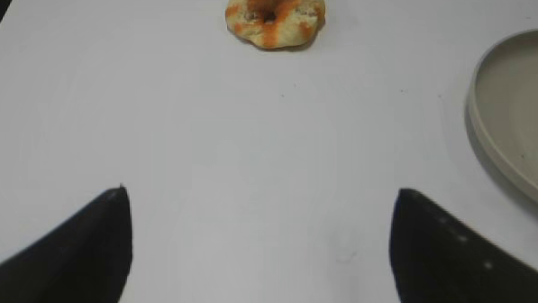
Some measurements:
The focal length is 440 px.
The axial distance from the jaws to the plate at [503, 96] is 0.299 metres.
To reach the plate at [503, 96], the hand has to go right.
